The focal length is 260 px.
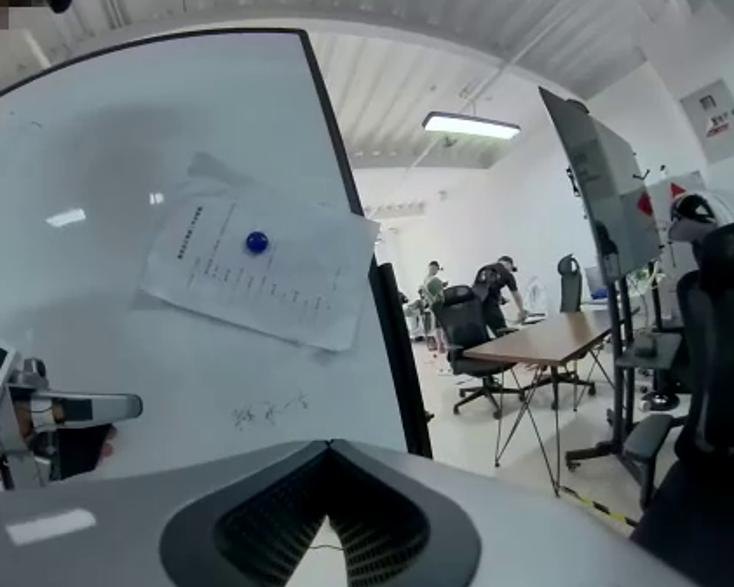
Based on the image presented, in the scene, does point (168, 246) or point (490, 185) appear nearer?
point (168, 246)

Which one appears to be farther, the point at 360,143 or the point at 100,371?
the point at 360,143

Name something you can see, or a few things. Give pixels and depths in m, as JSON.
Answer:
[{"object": "paper", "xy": [258, 269], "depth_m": 0.337}]

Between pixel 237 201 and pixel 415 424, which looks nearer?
pixel 237 201

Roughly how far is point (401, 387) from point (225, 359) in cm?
25.9

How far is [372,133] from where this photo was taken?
105.81 inches

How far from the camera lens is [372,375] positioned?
0.38m

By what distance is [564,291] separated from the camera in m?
2.08

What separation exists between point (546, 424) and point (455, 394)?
3.438 feet

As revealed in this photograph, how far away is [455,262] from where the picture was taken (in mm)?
4438

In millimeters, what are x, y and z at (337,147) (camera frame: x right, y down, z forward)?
(-45, -251, 422)

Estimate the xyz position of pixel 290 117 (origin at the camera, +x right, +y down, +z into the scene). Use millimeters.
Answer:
(-122, -305, 398)

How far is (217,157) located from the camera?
1.107 feet

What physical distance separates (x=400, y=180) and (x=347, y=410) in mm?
3937

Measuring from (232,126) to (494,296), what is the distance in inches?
107.00

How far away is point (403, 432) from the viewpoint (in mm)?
381

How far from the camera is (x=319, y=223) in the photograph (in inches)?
15.02

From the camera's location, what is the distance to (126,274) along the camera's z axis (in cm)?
26.2
